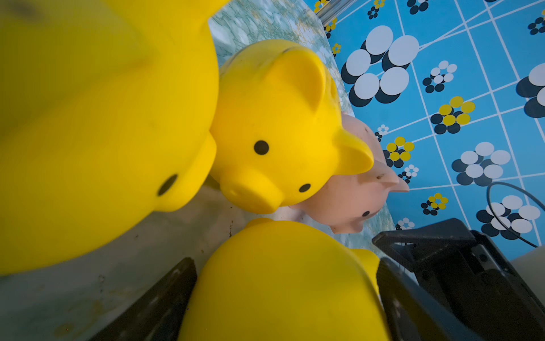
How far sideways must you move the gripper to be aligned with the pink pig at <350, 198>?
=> 60 mm to the right.
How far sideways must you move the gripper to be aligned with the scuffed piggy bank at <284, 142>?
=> 2 mm to the right.
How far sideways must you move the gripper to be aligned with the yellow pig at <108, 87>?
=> 40 mm to the left.
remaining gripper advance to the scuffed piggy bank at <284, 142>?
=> Approx. 31 mm.
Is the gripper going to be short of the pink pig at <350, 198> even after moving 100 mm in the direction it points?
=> No.
